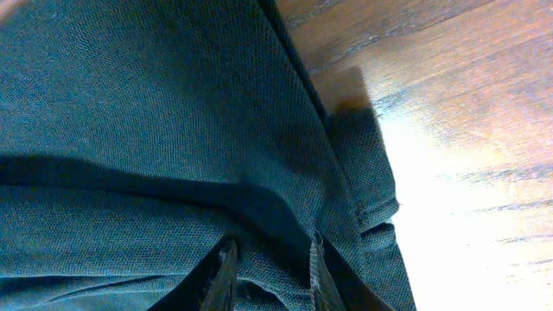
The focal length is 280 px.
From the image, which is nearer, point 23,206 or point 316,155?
point 316,155

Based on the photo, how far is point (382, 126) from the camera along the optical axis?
9.2cm

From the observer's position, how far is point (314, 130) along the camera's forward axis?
0.09 metres

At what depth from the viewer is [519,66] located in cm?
7.8

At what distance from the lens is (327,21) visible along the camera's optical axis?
78 millimetres

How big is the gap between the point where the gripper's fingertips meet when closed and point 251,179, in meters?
0.03

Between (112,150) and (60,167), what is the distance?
27 millimetres

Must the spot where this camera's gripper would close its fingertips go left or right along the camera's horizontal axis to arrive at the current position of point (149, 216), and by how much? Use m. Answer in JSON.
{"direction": "left", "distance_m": 0.048}

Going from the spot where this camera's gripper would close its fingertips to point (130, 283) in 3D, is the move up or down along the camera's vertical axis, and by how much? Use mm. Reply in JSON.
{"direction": "down", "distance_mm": 26}

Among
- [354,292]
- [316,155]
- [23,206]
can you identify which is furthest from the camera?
[23,206]

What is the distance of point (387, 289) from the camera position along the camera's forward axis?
116mm

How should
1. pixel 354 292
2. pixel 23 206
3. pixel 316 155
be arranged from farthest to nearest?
pixel 23 206
pixel 316 155
pixel 354 292

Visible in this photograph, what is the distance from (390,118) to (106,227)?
0.374ft

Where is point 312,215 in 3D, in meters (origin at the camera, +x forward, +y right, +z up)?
(0.101, 0.014, -0.022)

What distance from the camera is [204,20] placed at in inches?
3.13

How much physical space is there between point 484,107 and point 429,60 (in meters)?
0.02

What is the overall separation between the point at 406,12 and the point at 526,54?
36mm

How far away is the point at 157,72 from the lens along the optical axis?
88mm

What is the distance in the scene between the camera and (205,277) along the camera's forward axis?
6.5 centimetres

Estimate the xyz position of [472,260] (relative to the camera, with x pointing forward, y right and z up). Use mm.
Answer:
(119, 85, -45)

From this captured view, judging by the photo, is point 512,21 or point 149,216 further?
point 149,216

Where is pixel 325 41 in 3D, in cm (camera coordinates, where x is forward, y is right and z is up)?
(8.1, 1.5, 3.3)

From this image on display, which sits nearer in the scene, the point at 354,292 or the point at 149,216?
the point at 354,292

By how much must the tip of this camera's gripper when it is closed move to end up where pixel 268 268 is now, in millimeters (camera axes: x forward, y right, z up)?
(13, -2, -9)

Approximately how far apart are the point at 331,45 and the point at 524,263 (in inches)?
4.81

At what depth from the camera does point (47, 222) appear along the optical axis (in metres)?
0.11
